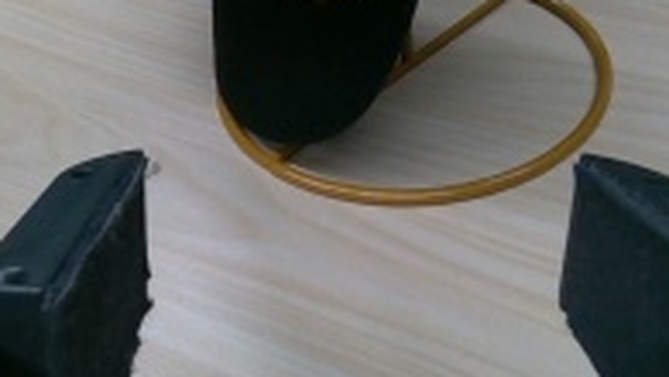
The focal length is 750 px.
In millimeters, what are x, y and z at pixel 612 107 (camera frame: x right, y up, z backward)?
(104, 31, -286)

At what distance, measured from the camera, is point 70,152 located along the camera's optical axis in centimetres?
29.7

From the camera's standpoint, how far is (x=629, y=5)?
0.335 meters

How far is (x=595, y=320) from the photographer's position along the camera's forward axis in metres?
0.097

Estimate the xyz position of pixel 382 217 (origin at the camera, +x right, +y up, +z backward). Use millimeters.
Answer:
(16, -10, -256)

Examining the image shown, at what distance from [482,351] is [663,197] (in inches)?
5.31

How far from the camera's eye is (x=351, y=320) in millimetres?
228

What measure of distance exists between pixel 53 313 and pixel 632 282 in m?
0.063

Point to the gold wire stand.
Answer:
(519,101)

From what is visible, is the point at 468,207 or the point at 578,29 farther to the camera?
the point at 578,29

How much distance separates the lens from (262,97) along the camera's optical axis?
0.244 m

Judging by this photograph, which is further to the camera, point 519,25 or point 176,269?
point 519,25

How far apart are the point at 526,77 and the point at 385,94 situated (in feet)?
0.186

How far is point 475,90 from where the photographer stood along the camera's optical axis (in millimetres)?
301

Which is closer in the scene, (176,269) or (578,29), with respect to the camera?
(176,269)

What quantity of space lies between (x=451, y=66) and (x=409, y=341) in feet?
0.444

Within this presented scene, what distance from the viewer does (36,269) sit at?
7.0 cm

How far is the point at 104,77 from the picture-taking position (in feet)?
1.093
